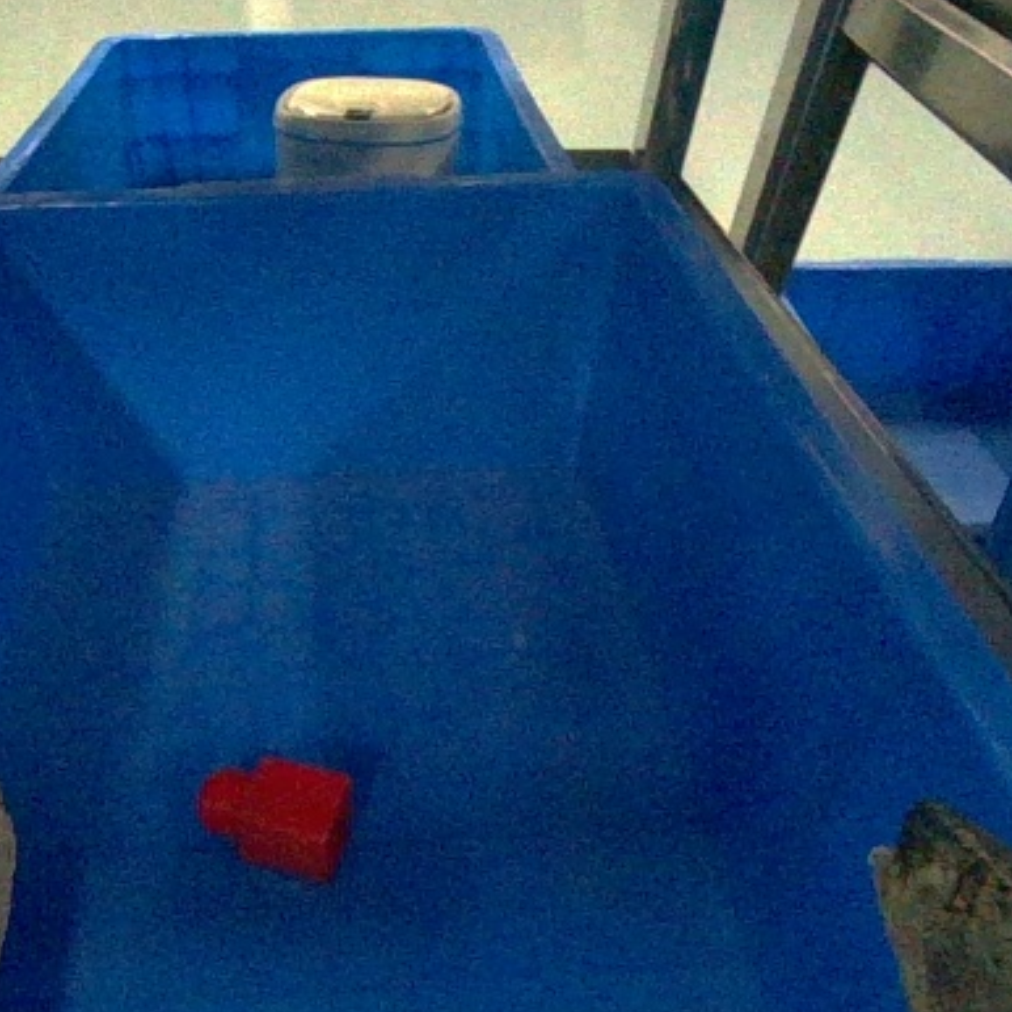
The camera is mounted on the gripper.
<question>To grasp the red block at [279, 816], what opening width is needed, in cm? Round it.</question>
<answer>Something like 6 centimeters.</answer>
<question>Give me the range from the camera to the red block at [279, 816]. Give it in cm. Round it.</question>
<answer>Roughly 40 centimeters.</answer>
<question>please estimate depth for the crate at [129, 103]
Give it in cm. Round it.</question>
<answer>It's about 89 centimeters away.</answer>
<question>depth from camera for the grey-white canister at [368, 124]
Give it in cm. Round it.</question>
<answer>Looks like 73 centimeters.</answer>
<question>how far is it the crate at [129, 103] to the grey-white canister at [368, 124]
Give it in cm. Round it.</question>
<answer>Close to 27 centimeters.</answer>
